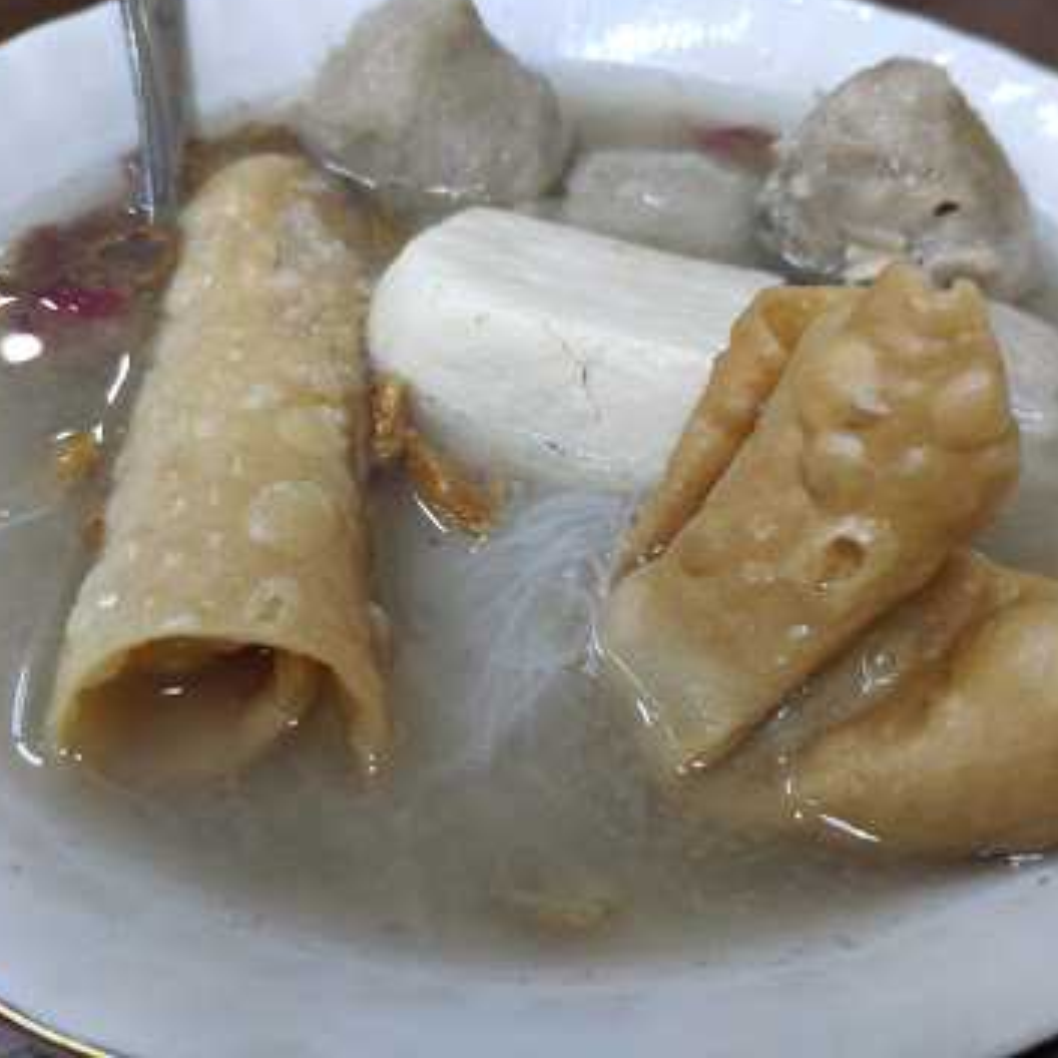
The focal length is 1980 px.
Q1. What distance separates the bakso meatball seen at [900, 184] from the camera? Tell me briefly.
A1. The bakso meatball seen at [900, 184] lies at roughly 0.289 m from the camera.

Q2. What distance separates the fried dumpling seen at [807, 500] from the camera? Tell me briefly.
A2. The fried dumpling seen at [807, 500] lies at roughly 0.212 m from the camera.

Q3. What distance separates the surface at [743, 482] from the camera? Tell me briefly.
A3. The surface at [743, 482] lies at roughly 0.217 m from the camera.

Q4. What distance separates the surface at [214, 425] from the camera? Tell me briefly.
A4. The surface at [214, 425] lies at roughly 0.246 m from the camera.

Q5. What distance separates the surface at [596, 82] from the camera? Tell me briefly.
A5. The surface at [596, 82] lies at roughly 0.352 m from the camera.

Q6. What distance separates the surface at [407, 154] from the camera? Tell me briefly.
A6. The surface at [407, 154] lies at roughly 0.311 m from the camera.

